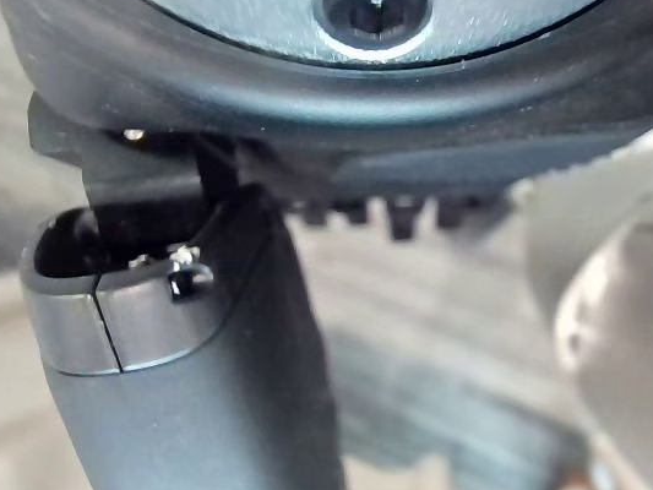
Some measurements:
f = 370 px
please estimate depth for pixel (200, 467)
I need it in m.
0.061
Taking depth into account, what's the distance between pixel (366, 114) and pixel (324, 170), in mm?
16
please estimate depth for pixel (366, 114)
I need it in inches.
2.2
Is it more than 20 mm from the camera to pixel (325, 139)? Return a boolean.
True
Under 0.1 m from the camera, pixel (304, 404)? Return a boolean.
True
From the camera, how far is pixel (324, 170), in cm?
6.9
